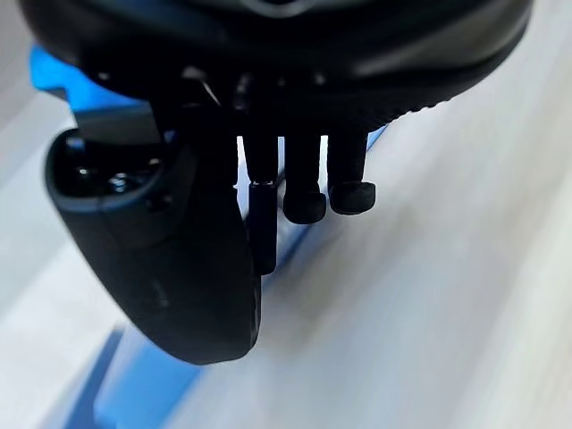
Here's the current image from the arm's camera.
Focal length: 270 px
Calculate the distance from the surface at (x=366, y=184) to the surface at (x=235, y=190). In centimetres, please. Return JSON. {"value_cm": 7.7}
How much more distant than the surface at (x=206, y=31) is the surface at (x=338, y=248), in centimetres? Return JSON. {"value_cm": 11.2}
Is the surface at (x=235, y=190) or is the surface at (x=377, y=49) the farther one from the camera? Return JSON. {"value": "surface at (x=235, y=190)"}
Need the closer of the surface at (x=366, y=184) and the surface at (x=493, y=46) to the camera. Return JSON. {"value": "surface at (x=493, y=46)"}
